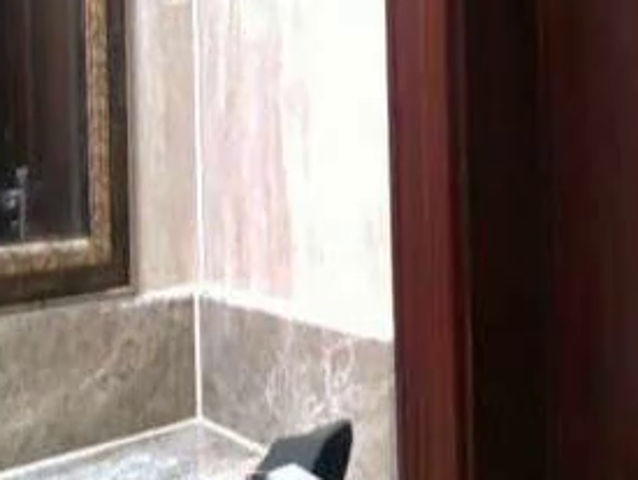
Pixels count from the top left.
Q: distance from camera to the surface at (138, 251) (centimetres)?
A: 94.0
Q: What's the camera depth reading for the surface at (17, 462) (centimetres)?
A: 86.7
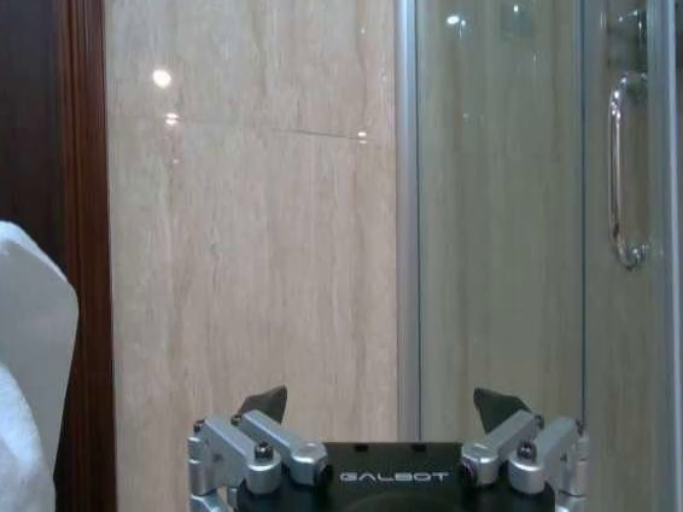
Q: distance from camera to the surface at (418, 111) (centimetres)?
A: 77.0
Q: What's the camera depth reading for the surface at (555, 133) (centimetres)?
A: 49.1
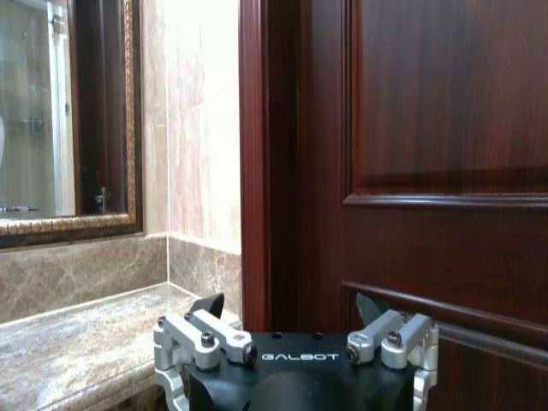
Q: distance from camera to the surface at (479, 103) (centimetres)?
A: 43.2
Q: What's the camera depth reading for the surface at (133, 242) (centimetres)?
A: 81.9
